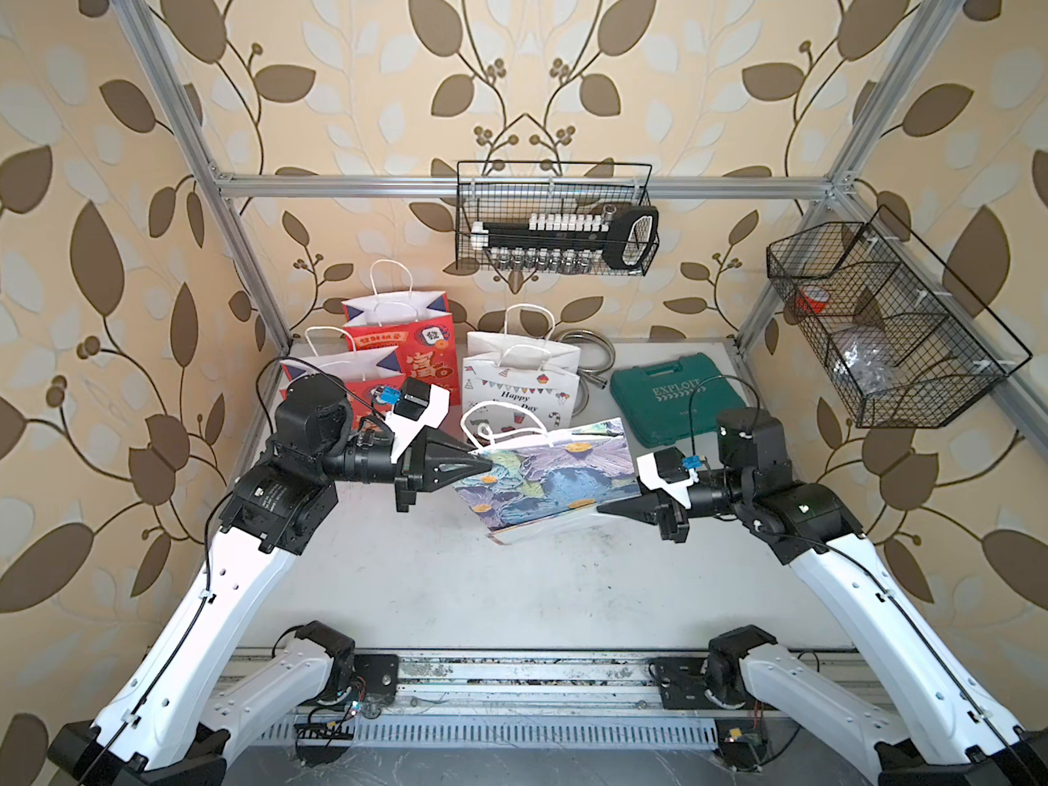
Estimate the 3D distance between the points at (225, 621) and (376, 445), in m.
0.20
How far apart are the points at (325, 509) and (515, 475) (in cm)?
20.9
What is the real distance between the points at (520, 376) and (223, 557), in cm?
53.3
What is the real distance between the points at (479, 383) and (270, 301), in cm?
61.0
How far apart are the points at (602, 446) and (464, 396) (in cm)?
45.8
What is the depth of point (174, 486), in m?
0.85
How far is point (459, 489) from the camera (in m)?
0.58
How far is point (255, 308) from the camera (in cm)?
114.4
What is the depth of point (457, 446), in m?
0.53
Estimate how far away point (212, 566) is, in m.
0.43
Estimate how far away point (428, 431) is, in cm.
52.3
